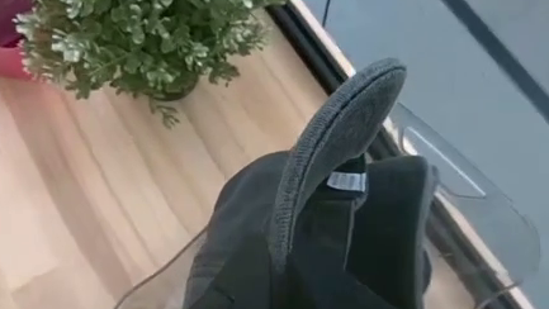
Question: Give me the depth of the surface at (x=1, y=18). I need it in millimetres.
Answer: 350 mm

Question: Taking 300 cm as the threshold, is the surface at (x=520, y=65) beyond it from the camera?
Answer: no

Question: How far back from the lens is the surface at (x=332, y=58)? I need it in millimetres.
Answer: 427 mm

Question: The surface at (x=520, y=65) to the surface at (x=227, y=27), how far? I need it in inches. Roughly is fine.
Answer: 66 in

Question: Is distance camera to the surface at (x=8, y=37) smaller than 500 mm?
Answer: yes

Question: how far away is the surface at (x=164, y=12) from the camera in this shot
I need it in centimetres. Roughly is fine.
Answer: 23 cm

